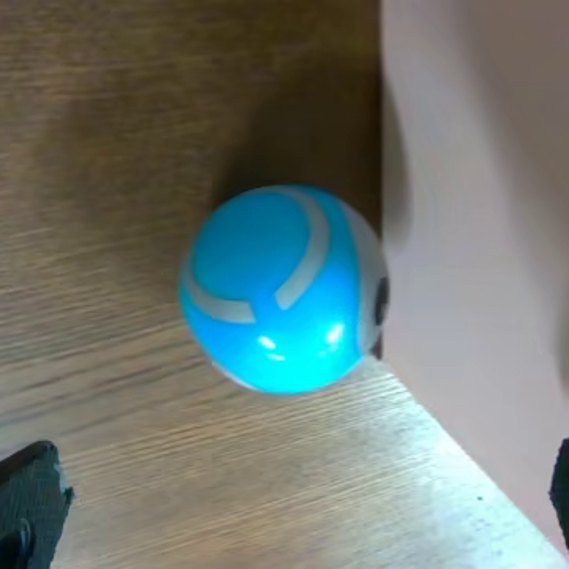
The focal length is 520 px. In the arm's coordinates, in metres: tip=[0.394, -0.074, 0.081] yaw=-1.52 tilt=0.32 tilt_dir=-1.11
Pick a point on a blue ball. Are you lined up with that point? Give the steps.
Blue ball: pixel (283, 275)
Spot straight below the gripper: (264, 369)
Gap right in the picture ≈ 0.006 m
Gap up in the picture ≈ 0.024 m
Picture right, in the arm's axes = (cos(yaw), sin(yaw)) = (cos(-1.52), sin(-1.52)) = (0.051, -0.999)
Picture up, in the arm's axes = (-sin(yaw), cos(yaw)) = (0.999, 0.051)
Move = gap right · picture right + gap up · picture up = 0.006 · (0.051, -0.999) + 0.024 · (0.999, 0.051) = (0.024, -0.005) m
Target = tip + move = (0.394, -0.074) + (0.024, -0.005) = (0.418, -0.079) m
Distance to move = √(0.024² + (-0.005)²) = 0.025 m
Lined up (within 0.02 m)? 0.025 ≥ 0.02, so no
